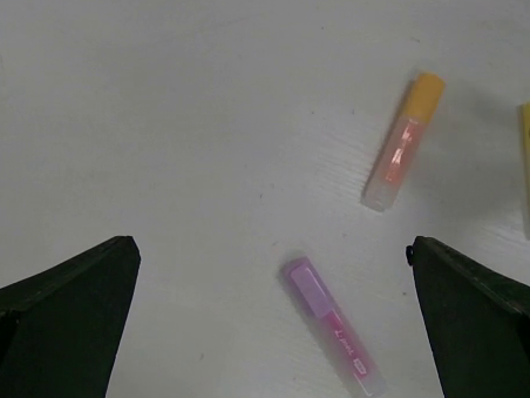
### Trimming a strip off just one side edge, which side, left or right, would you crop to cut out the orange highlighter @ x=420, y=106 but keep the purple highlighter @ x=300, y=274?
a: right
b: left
a

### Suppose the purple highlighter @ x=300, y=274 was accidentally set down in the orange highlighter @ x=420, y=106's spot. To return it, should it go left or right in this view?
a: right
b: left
b

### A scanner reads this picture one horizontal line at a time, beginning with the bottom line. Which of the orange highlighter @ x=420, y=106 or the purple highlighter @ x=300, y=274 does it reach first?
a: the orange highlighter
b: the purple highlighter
b

